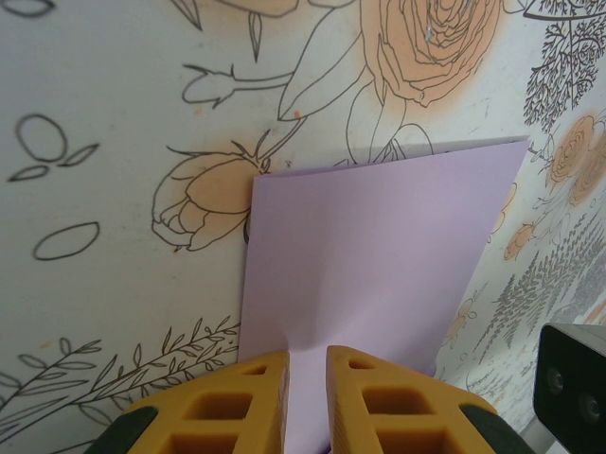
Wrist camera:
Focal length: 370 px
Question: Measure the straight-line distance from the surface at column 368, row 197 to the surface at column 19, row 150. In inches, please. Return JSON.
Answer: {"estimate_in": 2.4}

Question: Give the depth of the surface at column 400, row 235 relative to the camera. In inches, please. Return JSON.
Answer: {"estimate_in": 3.8}

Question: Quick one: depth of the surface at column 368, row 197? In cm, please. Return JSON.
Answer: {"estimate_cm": 8.1}

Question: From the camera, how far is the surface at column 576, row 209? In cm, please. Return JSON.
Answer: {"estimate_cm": 18.0}

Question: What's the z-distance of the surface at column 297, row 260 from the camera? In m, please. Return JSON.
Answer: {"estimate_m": 0.077}

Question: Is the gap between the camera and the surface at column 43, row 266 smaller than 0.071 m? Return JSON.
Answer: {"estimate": true}

